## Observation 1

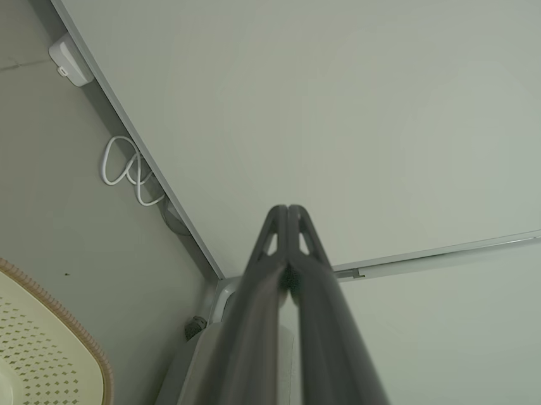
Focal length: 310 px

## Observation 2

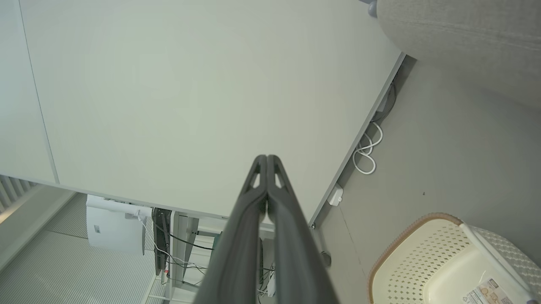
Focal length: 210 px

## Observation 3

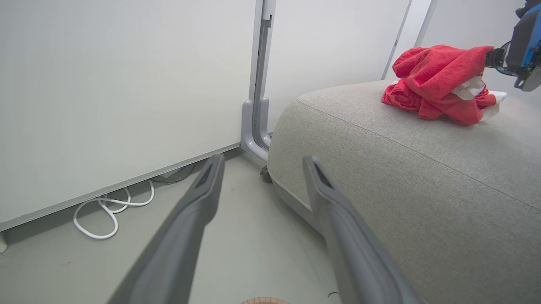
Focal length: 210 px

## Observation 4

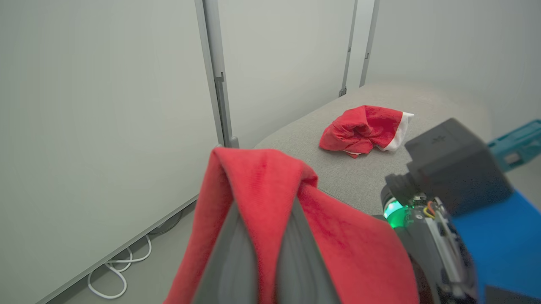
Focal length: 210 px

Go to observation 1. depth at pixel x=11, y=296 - 15 inches
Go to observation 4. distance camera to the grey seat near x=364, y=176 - 17 inches
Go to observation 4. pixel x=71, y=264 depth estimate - 20 inches
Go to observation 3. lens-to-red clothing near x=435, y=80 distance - 12 inches
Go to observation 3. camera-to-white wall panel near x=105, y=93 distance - 17 inches
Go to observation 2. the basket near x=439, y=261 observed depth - 17 inches
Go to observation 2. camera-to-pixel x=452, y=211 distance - 18 inches
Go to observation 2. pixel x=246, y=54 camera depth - 25 inches
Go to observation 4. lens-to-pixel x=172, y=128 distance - 25 inches
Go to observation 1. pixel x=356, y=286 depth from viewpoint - 37 inches
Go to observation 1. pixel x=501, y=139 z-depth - 25 inches
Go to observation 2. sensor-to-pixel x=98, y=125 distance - 28 inches
